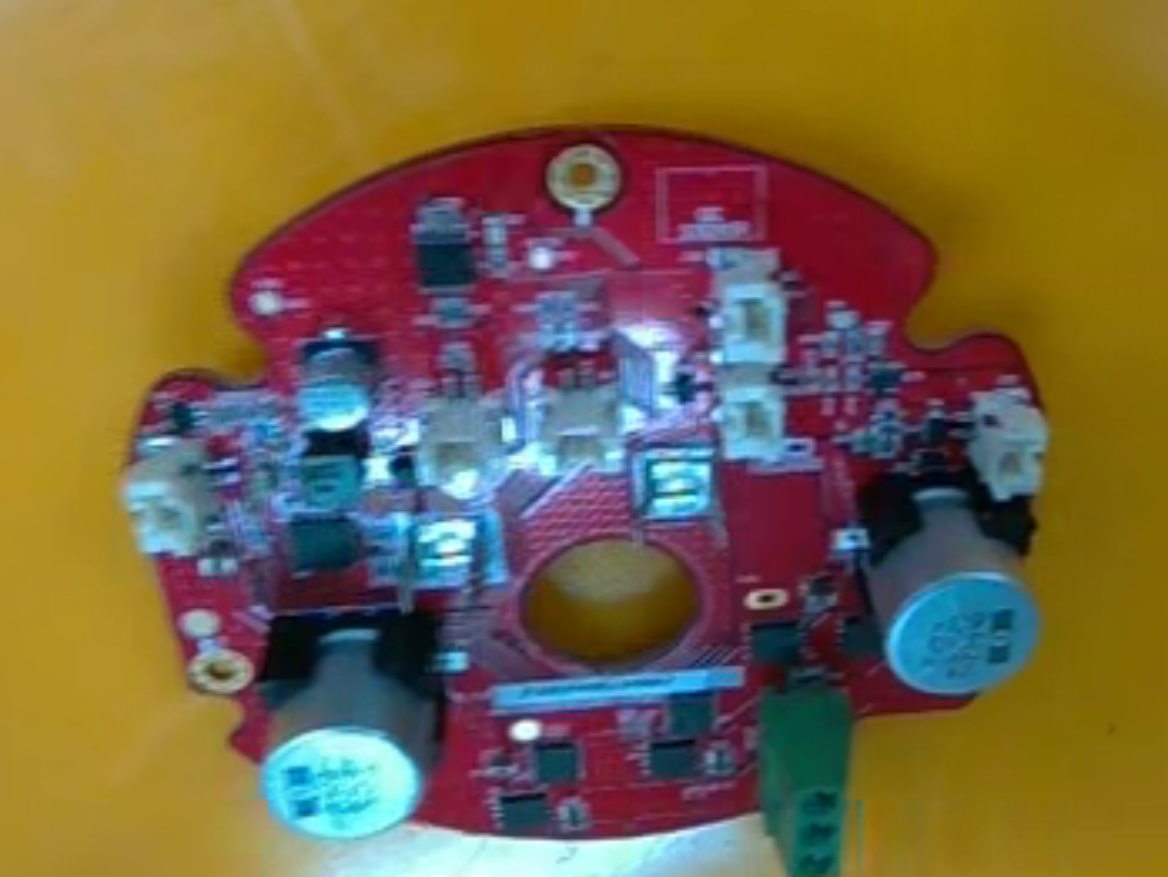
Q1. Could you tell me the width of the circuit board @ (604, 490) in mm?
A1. 89 mm

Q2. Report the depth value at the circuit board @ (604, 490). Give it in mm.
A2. 134 mm

